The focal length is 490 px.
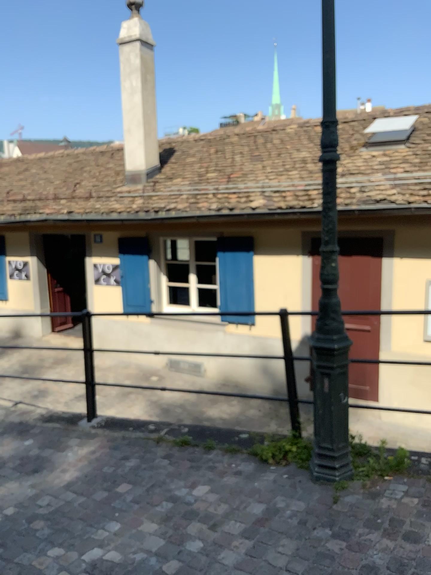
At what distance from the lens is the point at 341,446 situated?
287cm

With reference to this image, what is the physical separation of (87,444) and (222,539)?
5.84 ft

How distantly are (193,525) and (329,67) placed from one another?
260 centimetres

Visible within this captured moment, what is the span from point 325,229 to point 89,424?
2851mm

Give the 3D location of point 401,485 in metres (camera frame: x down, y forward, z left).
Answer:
(1.14, 2.78, -1.06)

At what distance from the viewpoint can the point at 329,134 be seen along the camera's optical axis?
272cm

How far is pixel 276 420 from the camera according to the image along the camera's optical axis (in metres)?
3.73

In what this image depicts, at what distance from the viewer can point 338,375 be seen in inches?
110

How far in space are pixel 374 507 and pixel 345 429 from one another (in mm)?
474

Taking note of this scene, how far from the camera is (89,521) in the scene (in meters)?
2.76

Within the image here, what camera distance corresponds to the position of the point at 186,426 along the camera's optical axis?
395 cm

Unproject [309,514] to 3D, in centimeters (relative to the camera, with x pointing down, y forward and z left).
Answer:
(121, 258, -50)

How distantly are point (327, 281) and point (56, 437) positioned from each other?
2.76m

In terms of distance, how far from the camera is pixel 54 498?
10.0 ft

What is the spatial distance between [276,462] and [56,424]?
7.48 feet

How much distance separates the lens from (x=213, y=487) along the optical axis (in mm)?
2973

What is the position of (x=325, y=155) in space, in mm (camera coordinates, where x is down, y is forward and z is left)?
(-725, 2691, -605)

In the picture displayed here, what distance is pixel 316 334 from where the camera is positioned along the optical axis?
2801 millimetres
